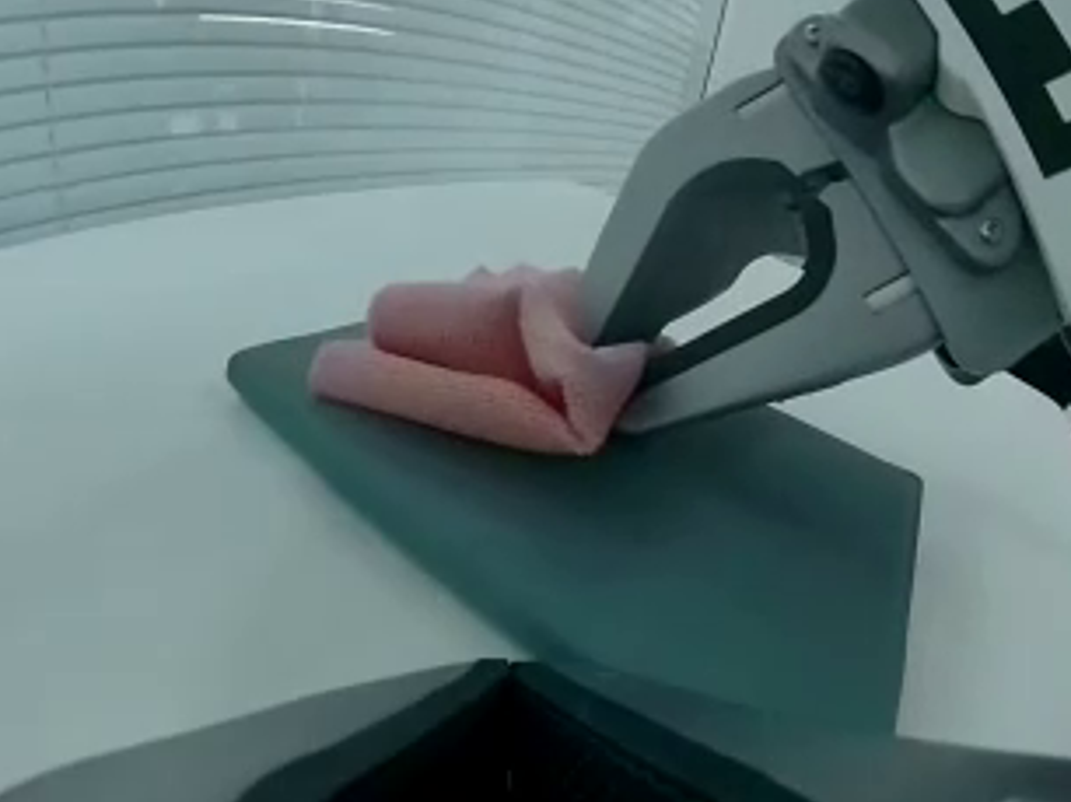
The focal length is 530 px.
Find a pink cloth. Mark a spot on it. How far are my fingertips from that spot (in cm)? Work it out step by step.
Where the fingertips would meet: at (536, 660), depth ≈ 11.0 cm
Pink cloth: at (488, 362), depth ≈ 14.8 cm
Ahead = object depth − fingertip depth = 14.8 − 11.0 = 3.8 cm
Right of the fingertips ≈ -1.1 cm
Down from the fingertips ≈ -6.9 cm
Straight-line distance = √(ahead² + right² + down²) = √(3.8² + (-1.1)² + (-6.9)²) = 8.0 cm
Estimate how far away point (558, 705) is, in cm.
8.5
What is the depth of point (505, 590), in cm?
11.9
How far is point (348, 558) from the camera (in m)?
0.14
